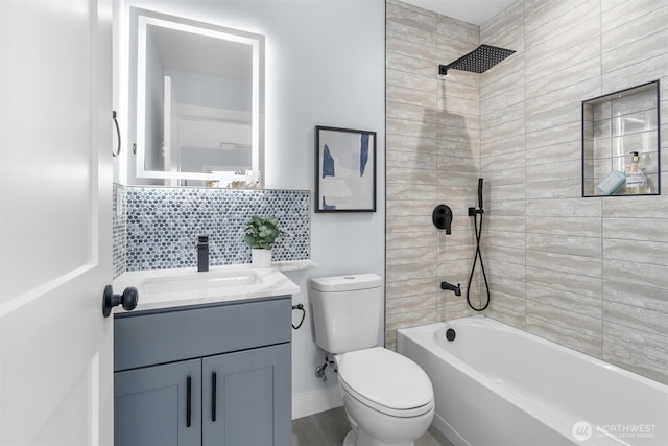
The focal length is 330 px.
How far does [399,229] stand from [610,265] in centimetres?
114

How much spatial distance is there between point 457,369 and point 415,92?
5.74ft

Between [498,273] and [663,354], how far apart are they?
95 cm

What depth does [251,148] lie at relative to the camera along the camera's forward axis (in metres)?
1.84

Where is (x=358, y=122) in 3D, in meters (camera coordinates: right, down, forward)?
(0.16, -0.64, 2.12)

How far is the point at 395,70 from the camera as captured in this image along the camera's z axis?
2.20m

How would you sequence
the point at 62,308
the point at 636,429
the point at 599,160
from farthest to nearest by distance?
1. the point at 599,160
2. the point at 636,429
3. the point at 62,308

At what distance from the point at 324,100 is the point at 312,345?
4.90ft

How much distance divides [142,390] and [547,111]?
2499 mm

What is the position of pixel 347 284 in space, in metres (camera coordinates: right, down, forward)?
(0.07, 0.35, 1.86)

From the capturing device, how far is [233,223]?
1.81m

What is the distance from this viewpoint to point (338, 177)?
2.06 metres

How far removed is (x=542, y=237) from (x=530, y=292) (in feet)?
1.22

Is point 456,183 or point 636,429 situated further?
point 456,183

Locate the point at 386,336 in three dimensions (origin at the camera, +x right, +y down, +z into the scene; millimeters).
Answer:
(354, 763, 2215)

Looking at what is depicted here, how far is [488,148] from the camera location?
2.44 metres

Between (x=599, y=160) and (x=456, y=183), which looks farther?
(x=456, y=183)

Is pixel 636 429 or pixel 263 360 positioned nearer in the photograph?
pixel 263 360

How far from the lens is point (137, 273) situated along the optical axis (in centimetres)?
159

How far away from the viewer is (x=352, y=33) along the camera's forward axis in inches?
82.3

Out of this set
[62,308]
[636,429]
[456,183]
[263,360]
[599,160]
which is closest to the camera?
[62,308]

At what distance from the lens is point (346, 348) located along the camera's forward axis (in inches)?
74.0

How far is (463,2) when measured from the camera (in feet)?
7.32
